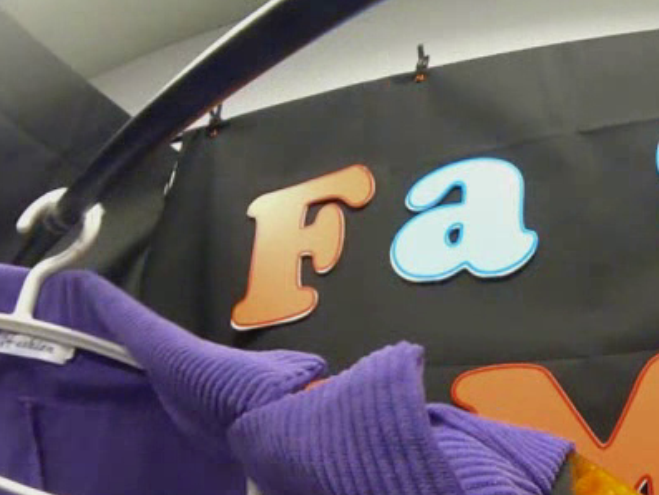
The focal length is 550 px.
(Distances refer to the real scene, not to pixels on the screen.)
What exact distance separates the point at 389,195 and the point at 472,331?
0.28 m

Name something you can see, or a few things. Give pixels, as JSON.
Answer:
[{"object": "white hanger", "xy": [25, 304]}]

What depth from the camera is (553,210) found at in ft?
2.11

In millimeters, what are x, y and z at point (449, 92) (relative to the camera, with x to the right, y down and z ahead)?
(193, -301, 861)

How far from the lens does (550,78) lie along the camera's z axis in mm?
766

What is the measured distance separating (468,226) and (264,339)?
0.36 metres

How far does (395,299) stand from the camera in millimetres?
708

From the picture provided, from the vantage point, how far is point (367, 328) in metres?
0.71

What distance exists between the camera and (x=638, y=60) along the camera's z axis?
2.305 ft

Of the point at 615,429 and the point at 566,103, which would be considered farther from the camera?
the point at 566,103

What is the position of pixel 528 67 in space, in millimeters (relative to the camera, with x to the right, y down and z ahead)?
(318, -348, 804)

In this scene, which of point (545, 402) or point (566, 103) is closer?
point (545, 402)

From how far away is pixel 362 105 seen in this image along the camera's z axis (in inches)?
37.40

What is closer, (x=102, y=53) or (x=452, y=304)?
(x=452, y=304)

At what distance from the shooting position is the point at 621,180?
61.2 cm

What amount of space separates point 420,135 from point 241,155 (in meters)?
0.39

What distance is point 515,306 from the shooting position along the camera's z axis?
0.61m

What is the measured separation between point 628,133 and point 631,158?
0.172 feet
